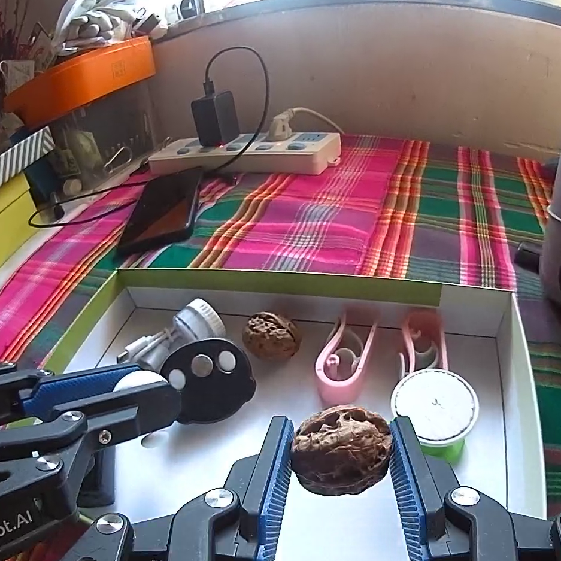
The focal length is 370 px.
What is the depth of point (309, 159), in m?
0.349
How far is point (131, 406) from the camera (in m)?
0.118
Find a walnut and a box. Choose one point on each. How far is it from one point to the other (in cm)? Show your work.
Walnut: pixel (344, 445), depth ≈ 10.0 cm
Box: pixel (340, 555), depth ≈ 12.7 cm
Difference across the image ≈ 5.6 cm
Depth difference = 12.7 − 10.0 = 2.7 cm
Straight-line distance = √(difference across the image² + depth difference²) = √(5.6² + 2.7²) = 6.2 cm
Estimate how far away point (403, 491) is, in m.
0.091
